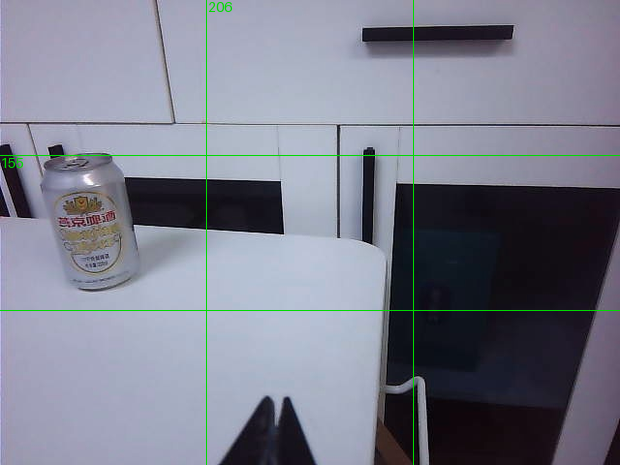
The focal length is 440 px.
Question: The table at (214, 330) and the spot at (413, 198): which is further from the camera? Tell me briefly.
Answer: The spot at (413, 198) lies farther out.

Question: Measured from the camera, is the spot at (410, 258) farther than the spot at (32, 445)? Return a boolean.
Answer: true

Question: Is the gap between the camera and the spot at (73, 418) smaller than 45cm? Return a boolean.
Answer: true

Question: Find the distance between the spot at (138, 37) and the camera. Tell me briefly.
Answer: Approximately 49.5cm.

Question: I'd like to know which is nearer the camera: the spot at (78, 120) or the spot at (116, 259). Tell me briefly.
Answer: Looks like the spot at (116, 259).

